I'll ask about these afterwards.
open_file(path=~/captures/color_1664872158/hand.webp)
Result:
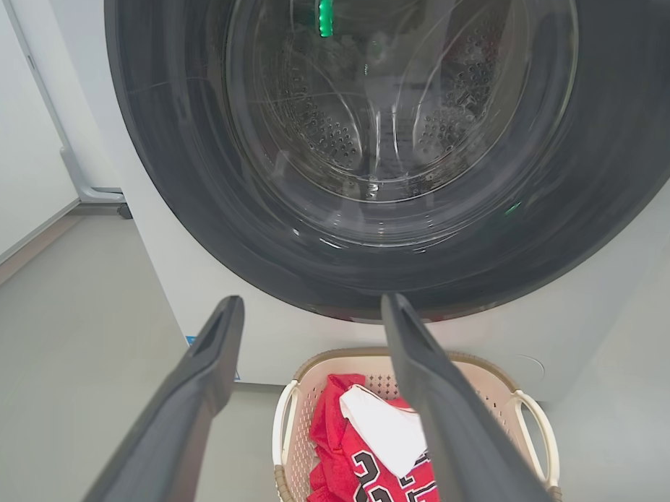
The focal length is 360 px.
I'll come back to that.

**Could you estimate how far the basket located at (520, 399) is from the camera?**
16.6 inches

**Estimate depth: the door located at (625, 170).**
11.5 inches

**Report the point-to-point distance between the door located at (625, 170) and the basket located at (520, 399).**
10.6 inches

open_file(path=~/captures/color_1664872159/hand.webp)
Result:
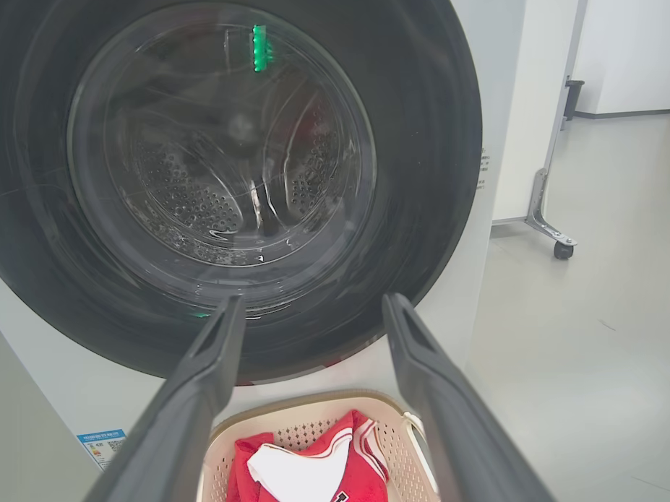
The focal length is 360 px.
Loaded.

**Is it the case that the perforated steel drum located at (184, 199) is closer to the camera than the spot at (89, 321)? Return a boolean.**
false

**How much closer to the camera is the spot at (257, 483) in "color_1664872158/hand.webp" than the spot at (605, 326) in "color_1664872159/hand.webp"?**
13.9 inches

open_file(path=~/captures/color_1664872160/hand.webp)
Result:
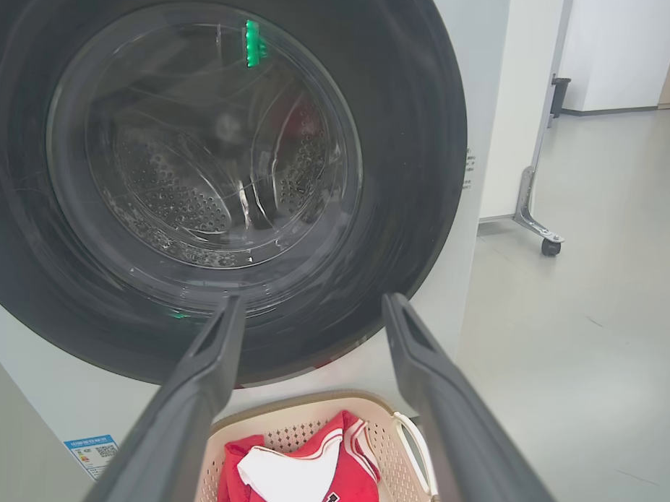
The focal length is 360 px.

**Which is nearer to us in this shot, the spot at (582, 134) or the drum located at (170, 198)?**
the drum located at (170, 198)

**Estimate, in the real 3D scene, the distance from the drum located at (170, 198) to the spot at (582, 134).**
110.9 inches

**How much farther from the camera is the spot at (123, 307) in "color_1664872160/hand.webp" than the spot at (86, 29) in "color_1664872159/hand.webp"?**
4.6 inches

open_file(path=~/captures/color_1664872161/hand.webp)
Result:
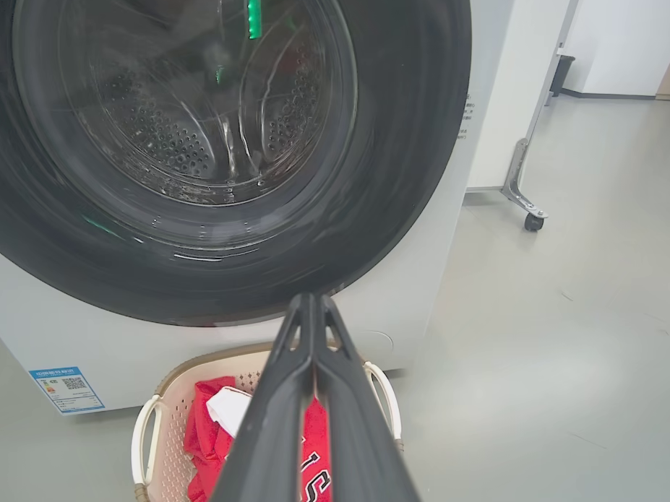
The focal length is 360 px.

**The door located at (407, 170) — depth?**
13.9 inches

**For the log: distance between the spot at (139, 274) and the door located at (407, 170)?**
11.8 inches

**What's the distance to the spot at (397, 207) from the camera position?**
14.6 inches

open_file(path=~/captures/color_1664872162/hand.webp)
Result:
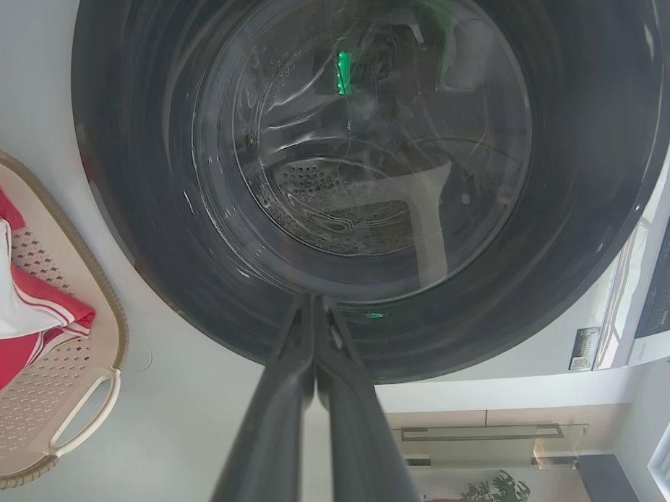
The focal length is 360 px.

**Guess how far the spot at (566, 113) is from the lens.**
10.4 inches

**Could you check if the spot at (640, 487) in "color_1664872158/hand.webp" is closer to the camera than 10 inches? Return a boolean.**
false

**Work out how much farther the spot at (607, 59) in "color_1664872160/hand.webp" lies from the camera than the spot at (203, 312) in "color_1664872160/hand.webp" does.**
90.3 inches

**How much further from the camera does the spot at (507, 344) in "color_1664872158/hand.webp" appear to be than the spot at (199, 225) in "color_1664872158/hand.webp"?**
4.4 inches

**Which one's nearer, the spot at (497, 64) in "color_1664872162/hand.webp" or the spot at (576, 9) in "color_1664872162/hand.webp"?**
the spot at (576, 9) in "color_1664872162/hand.webp"

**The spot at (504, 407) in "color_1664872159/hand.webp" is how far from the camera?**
25.4 inches

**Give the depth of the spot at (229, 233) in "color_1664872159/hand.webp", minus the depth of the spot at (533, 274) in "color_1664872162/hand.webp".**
4.6 inches

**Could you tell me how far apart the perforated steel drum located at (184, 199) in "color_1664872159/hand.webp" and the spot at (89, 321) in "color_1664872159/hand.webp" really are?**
6.5 inches

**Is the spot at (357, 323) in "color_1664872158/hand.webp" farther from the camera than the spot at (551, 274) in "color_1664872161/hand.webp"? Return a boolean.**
false

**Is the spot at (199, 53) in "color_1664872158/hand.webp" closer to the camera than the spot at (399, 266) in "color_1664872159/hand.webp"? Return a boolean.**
true

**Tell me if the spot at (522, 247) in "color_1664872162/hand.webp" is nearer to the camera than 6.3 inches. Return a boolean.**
false

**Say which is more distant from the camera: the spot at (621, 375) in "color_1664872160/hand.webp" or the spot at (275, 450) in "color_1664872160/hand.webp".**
the spot at (621, 375) in "color_1664872160/hand.webp"

